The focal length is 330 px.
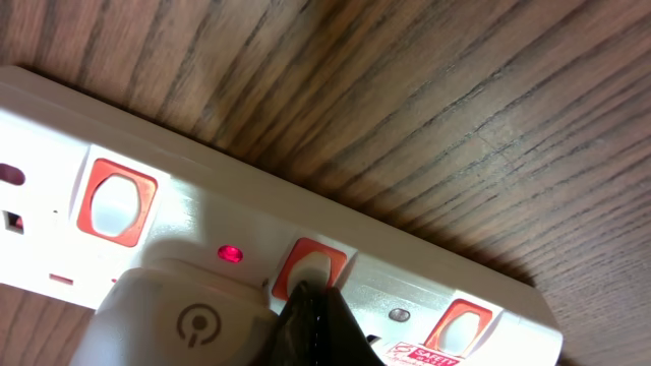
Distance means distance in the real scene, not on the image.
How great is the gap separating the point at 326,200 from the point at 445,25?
5.7cm

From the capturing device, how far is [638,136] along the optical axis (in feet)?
0.292

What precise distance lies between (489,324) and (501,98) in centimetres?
7.4

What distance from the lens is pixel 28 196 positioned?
0.264ft

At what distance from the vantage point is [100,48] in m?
0.083

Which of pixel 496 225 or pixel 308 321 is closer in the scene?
pixel 308 321

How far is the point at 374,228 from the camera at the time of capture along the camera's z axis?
0.347ft

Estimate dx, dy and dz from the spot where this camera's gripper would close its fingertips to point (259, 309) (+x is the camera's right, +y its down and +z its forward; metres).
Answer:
(-0.015, -0.003, -0.014)

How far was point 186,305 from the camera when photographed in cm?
7.4

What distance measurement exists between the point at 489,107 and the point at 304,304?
0.069 meters

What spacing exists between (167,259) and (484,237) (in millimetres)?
102

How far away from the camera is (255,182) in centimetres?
9.4

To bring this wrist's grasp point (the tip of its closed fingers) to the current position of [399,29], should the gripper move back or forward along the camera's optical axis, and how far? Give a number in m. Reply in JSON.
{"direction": "back", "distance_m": 0.018}

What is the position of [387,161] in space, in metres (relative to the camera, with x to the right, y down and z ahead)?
(0.019, -0.006, 0.098)

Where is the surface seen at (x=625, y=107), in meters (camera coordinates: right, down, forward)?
(0.078, -0.019, 0.084)

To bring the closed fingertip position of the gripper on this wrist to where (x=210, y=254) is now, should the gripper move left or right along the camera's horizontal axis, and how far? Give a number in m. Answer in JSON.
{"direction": "left", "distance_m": 0.031}

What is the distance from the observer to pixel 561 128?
89 mm

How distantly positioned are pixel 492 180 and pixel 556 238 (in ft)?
0.123

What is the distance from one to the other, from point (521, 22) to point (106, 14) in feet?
0.318

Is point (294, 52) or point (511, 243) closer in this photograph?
point (294, 52)

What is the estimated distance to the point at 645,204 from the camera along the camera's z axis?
103 mm

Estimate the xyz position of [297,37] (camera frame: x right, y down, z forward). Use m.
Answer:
(-0.006, -0.035, 0.079)

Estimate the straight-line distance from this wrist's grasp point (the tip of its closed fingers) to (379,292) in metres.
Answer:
0.018

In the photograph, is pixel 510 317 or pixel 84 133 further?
pixel 510 317

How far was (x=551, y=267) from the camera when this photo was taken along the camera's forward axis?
0.122m
